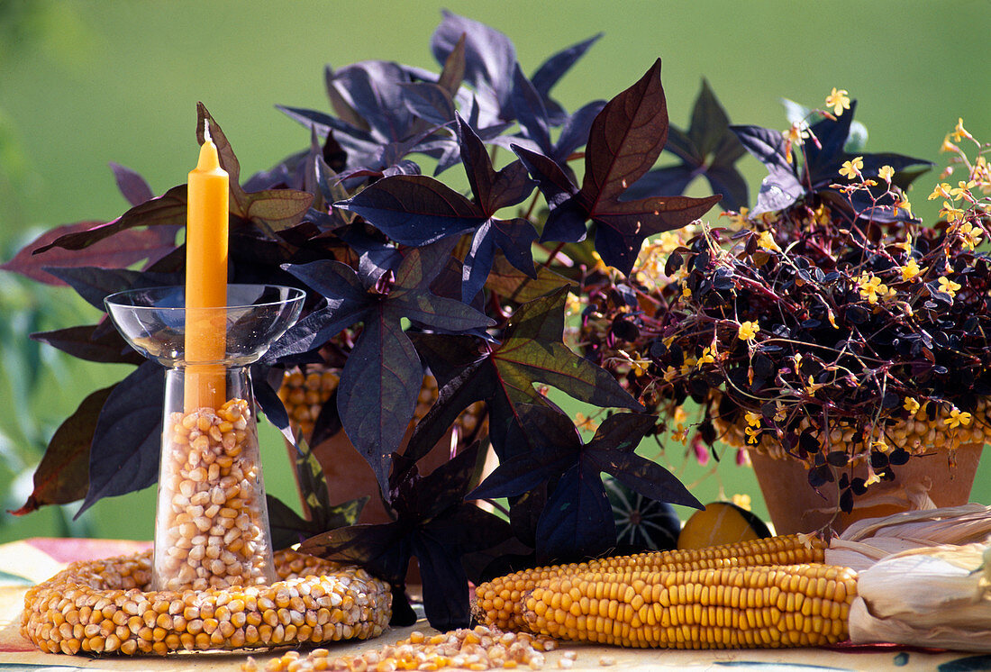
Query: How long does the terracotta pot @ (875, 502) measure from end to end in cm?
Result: Around 12.4 centimetres.
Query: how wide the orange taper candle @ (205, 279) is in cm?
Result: Around 2.1 centimetres.
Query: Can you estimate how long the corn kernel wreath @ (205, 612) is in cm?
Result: Around 19.2 centimetres.
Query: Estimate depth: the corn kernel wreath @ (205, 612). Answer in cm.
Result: Around 62.0 centimetres.
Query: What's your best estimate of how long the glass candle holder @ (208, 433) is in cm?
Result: Around 15.2 centimetres.
